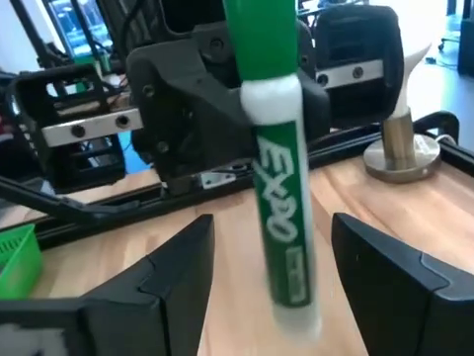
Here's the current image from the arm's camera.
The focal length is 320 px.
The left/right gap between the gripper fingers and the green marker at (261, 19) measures 0.3 in left.
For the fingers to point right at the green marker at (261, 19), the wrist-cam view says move up.
